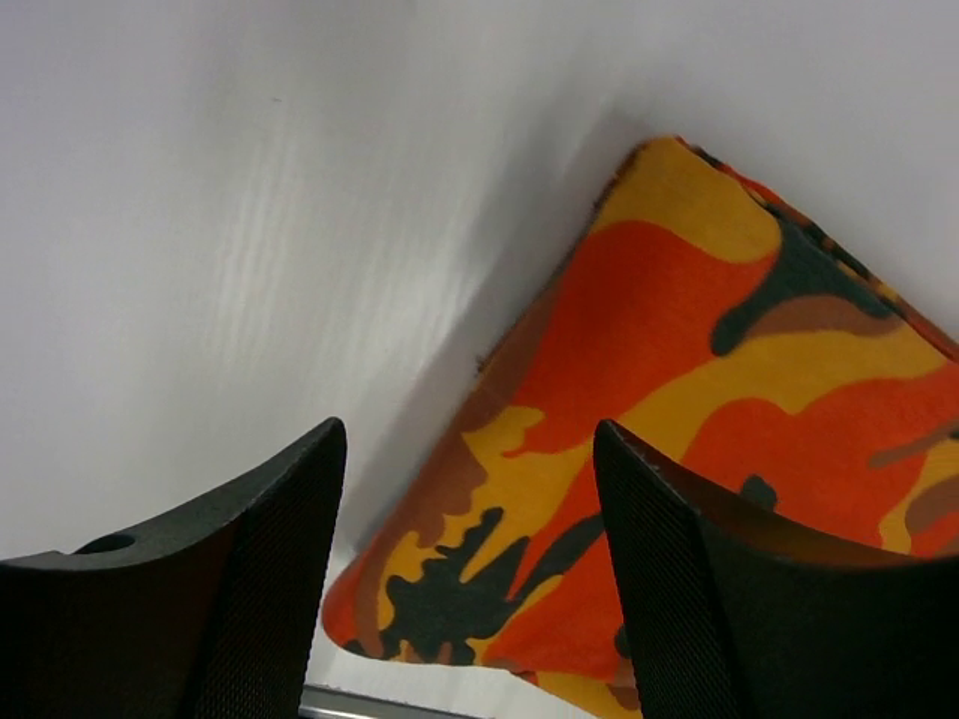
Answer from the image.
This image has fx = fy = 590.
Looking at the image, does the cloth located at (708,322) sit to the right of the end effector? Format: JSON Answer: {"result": true}
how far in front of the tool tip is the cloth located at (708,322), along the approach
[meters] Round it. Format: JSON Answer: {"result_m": 0.05}
